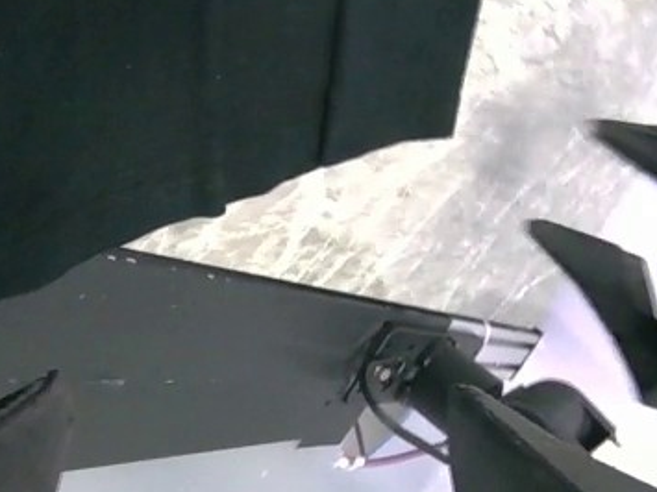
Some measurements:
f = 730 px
In the photo, the dark cloth at (84,54) is found to the left of the gripper.
Looking down the gripper's axis, the fingertips are behind the dark cloth at (84,54) by thirteen centimetres.
